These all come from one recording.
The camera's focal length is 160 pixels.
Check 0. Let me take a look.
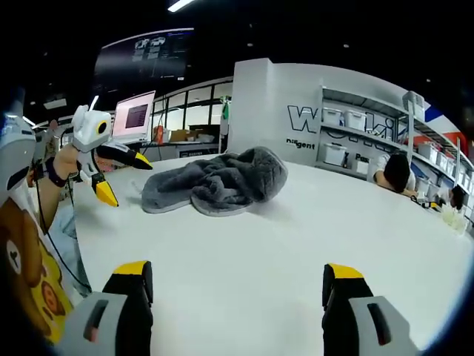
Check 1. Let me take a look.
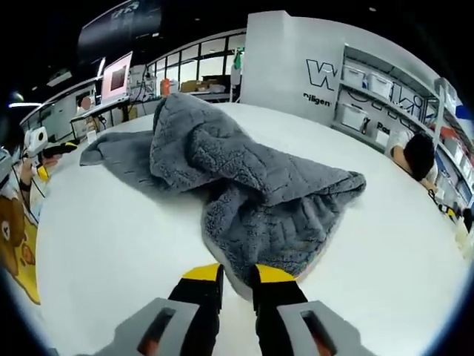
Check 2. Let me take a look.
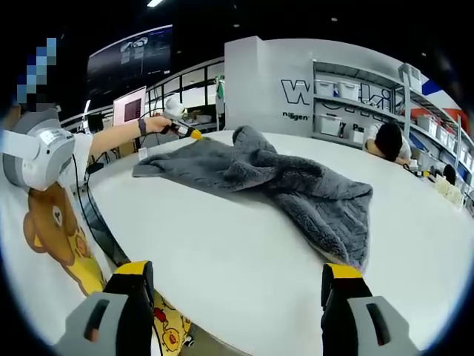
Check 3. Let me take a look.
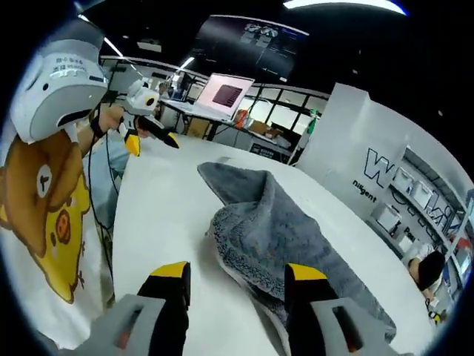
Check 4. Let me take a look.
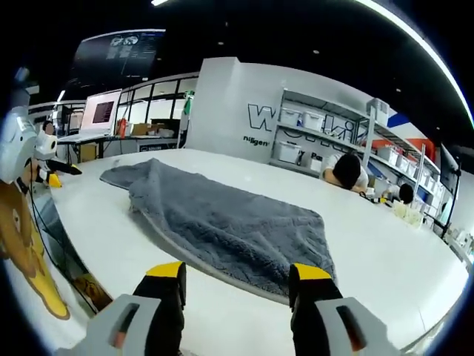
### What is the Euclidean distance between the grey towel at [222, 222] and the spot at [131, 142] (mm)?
2257

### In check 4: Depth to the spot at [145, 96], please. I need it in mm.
3498

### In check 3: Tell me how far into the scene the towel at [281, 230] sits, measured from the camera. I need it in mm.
302

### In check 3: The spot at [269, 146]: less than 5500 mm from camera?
yes

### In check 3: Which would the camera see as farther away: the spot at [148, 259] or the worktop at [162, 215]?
worktop at [162, 215]

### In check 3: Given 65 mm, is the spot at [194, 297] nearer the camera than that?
no

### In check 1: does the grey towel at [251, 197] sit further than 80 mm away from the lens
yes

